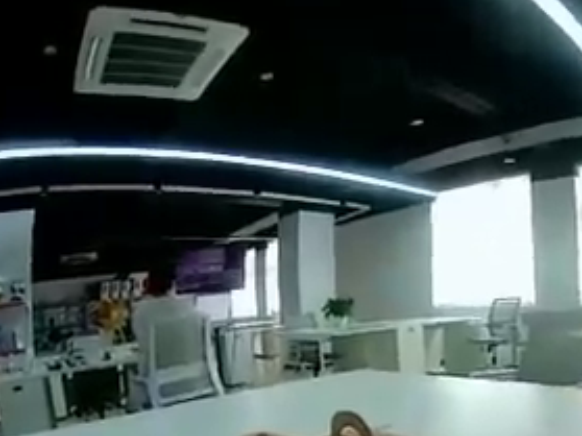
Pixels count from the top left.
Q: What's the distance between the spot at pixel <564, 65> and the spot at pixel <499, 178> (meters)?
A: It's about 2.317 meters.
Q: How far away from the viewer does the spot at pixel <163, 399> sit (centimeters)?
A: The depth is 241.9 centimeters.
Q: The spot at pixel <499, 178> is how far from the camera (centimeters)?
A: About 496.7 centimeters.
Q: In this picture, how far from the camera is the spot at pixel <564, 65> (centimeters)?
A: It's roughly 285.6 centimeters from the lens.
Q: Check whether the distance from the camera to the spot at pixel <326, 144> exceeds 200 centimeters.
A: yes
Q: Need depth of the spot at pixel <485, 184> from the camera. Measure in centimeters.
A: Around 514.4 centimeters.
